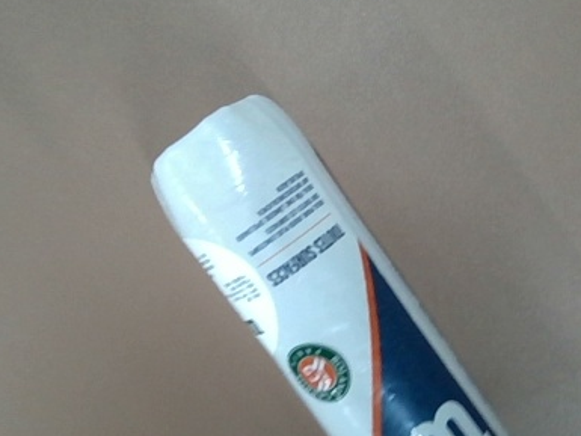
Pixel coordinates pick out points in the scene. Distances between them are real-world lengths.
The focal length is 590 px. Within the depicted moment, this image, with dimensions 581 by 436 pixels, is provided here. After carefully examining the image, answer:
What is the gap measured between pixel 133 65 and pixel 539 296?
0.244 m

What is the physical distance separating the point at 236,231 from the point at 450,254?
0.393 feet

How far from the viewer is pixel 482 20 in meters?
0.288

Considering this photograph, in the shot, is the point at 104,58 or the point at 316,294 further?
the point at 104,58

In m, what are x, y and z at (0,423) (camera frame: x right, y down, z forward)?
(-0.186, 0.131, 0.361)

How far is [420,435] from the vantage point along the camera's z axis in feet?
0.822

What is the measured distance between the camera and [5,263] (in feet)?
1.128

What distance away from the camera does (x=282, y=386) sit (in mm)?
330

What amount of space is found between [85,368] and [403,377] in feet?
0.654

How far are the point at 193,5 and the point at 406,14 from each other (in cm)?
10.6

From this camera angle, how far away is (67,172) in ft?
1.082

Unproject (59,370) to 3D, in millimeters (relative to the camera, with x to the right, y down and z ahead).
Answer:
(-141, 93, 349)

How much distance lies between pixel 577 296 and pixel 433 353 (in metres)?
0.094

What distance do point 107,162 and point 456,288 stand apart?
0.660ft

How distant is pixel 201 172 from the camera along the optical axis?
0.833ft

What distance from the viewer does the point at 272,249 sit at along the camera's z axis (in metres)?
0.251

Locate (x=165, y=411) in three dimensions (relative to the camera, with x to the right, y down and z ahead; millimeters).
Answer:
(-76, 117, 343)

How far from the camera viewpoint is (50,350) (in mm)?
348

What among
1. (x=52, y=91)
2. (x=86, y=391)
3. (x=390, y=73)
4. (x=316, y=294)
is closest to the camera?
(x=316, y=294)

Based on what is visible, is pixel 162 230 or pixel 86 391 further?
pixel 86 391

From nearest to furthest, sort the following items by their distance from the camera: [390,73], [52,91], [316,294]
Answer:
[316,294], [390,73], [52,91]

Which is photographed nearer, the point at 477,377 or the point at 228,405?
the point at 477,377

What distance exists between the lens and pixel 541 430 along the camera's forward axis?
0.311 meters
